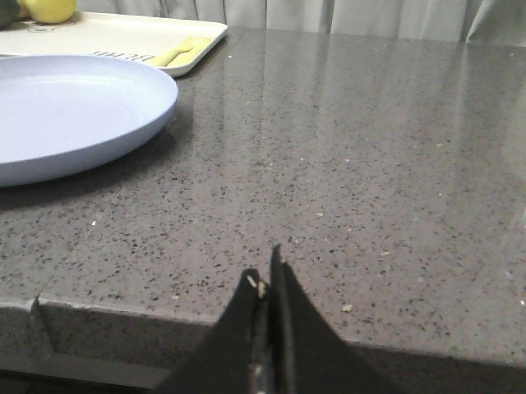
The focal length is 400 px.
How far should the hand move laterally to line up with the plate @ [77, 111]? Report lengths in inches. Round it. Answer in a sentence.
To be in line with the plate @ [77, 111], the fingertips should slide 6 inches to the left.

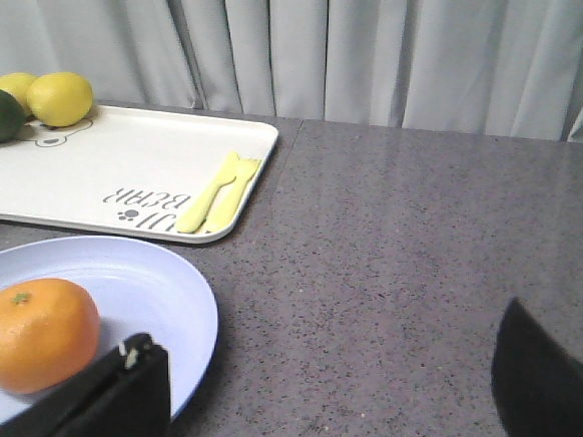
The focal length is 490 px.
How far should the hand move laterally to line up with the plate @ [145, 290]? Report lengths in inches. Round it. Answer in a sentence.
To be in line with the plate @ [145, 290], the fingertips should slide 6 inches to the left.

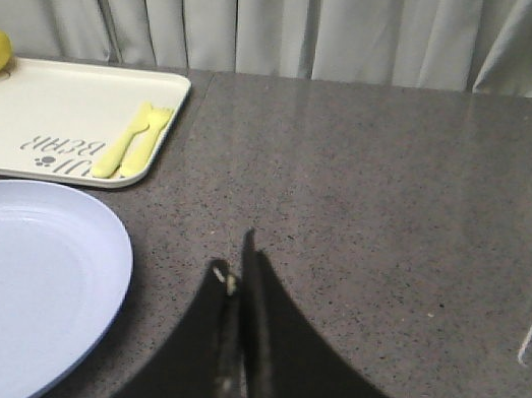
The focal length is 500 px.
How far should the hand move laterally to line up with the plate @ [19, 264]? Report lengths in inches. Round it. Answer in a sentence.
To be in line with the plate @ [19, 264], the fingertips should slide 7 inches to the left.

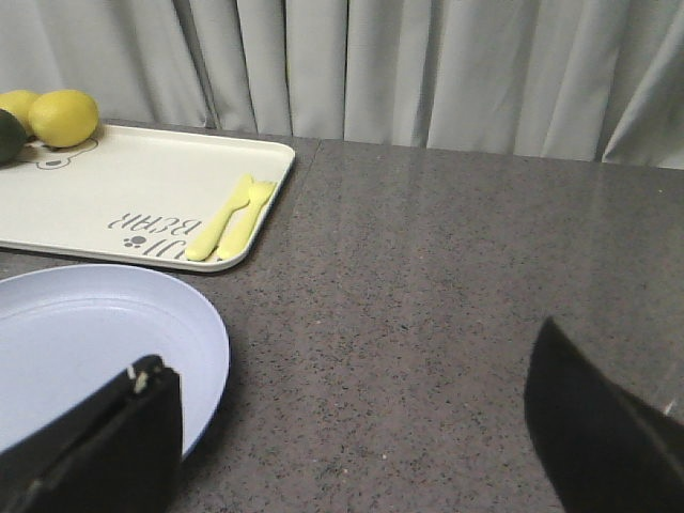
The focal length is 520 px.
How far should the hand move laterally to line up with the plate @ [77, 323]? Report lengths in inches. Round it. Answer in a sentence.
To be in line with the plate @ [77, 323], the fingertips should slide 8 inches to the left.

